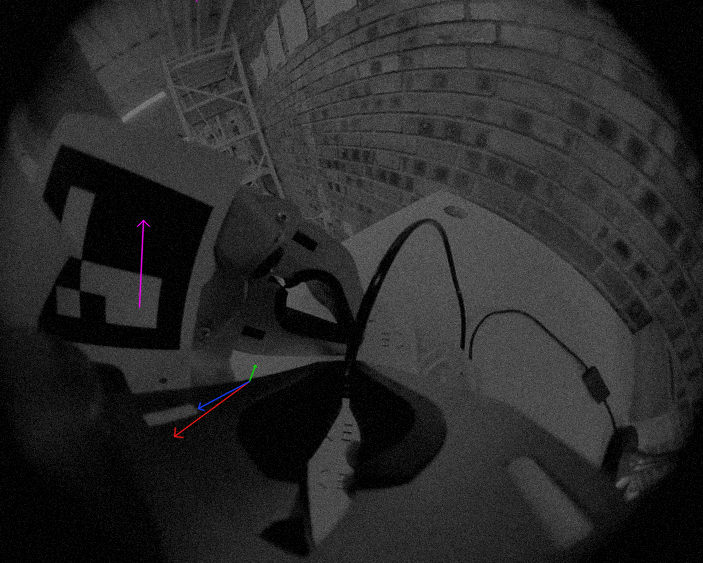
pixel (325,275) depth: 122 mm
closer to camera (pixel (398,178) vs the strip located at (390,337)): the strip located at (390,337)
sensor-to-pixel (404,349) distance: 151 mm
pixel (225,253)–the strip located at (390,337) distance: 153 mm
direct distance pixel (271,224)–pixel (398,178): 574 mm
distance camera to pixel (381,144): 464 mm
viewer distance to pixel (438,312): 197 mm
